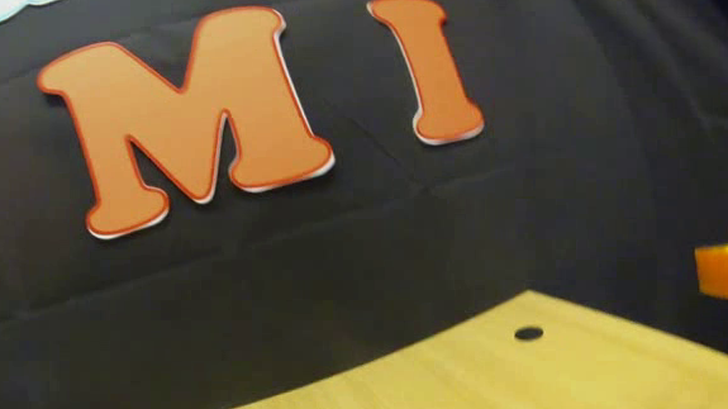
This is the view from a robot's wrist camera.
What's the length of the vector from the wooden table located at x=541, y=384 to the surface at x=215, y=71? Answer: A straight line from the wooden table located at x=541, y=384 to the surface at x=215, y=71 would be 0.637 meters long.
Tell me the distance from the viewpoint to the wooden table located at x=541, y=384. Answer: The wooden table located at x=541, y=384 is at a depth of 0.464 meters.
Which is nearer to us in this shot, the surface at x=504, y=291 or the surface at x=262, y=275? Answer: Depth-wise, of the surface at x=504, y=291 and the surface at x=262, y=275, the nearer is the surface at x=262, y=275.
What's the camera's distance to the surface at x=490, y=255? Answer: In this image, the depth of the surface at x=490, y=255 is roughly 0.678 meters.
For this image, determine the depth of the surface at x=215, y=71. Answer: The surface at x=215, y=71 appears at a camera distance of 0.503 meters.
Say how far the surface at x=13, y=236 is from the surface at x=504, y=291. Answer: The direct distance between the surface at x=13, y=236 and the surface at x=504, y=291 works out to 0.834 meters.
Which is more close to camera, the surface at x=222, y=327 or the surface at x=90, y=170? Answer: Of the surface at x=222, y=327 and the surface at x=90, y=170, nearest the camera position is the surface at x=90, y=170.
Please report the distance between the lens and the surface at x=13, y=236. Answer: The range from the camera to the surface at x=13, y=236 is 0.432 meters.
